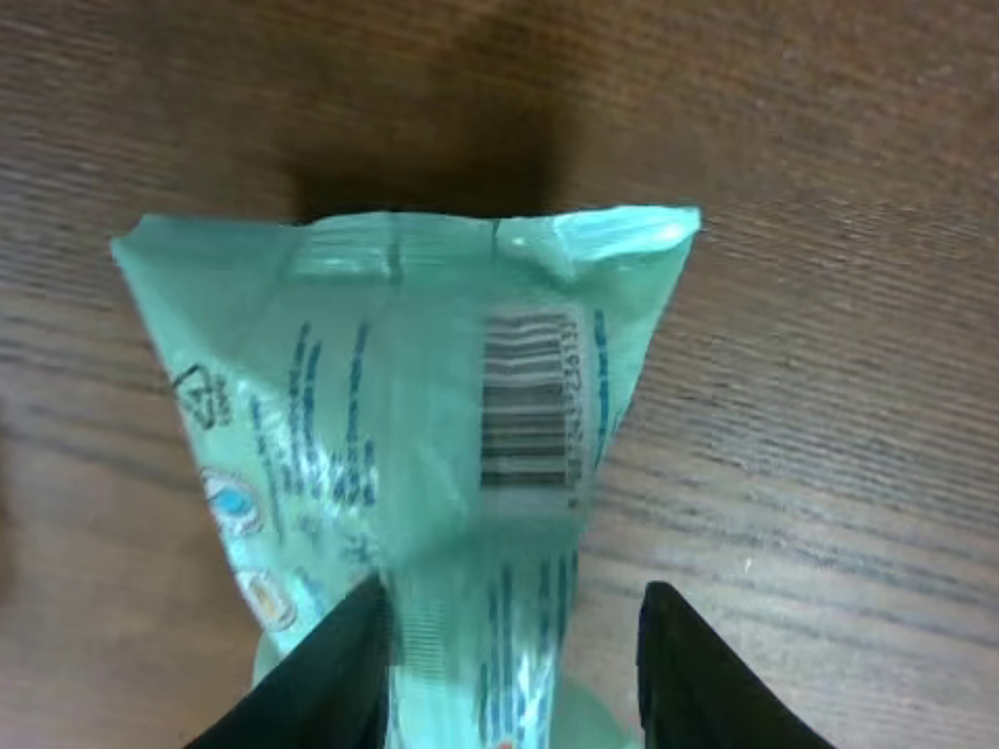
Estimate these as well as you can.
<question>distance left right from fingers to the green packet at <408, 396>, in mm? Use signs: + is left.</question>
<answer>12</answer>
<question>How much more must the gripper move forward for its fingers to be level with the green packet at <408, 396>, in mm?</question>
<answer>5</answer>
<question>how far away is the barcode at <529, 406> from the camera in this shot
[mm]</question>
<answer>86</answer>
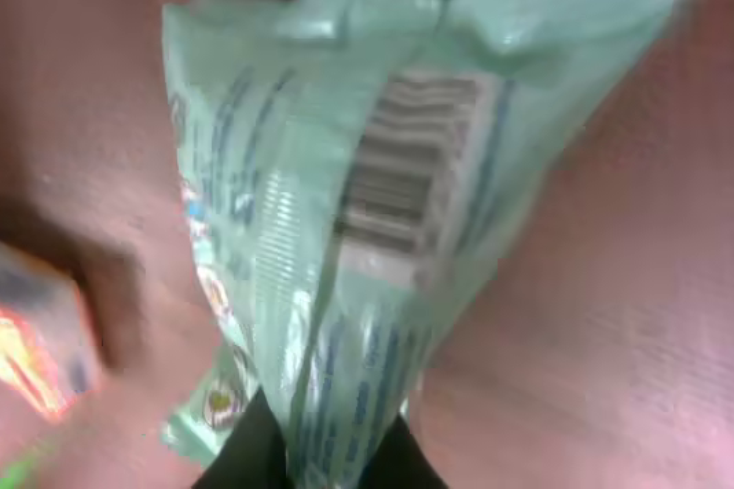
<question>distance left right from fingers to the mint-green packet at <336, 256>, in mm? Use signs: + is left.</question>
<answer>-3</answer>
<question>how far away is the mint-green packet at <336, 256> from the camera in this shot
[mm]</question>
<answer>67</answer>
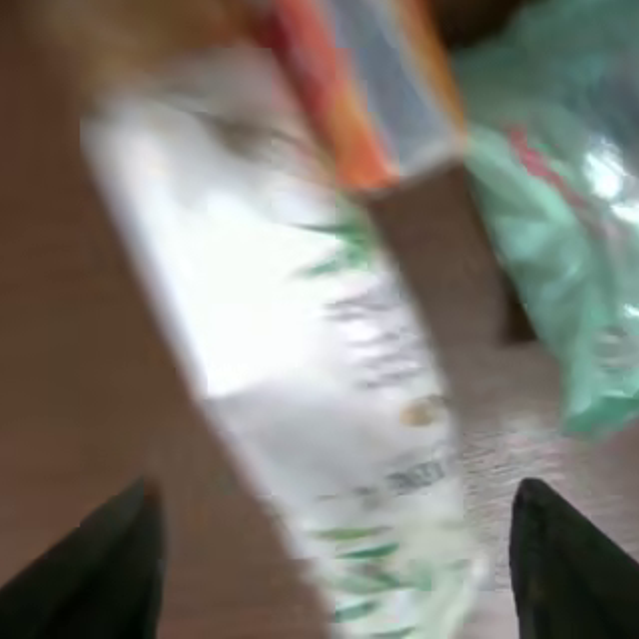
<question>distance left right from fingers to the mint-green pouch at <606, 262>, in mm? Use signs: + is left.</question>
<answer>-74</answer>
<question>how far away is the orange packet at <366, 58> from the camera in this shot
[mm]</question>
<answer>139</answer>
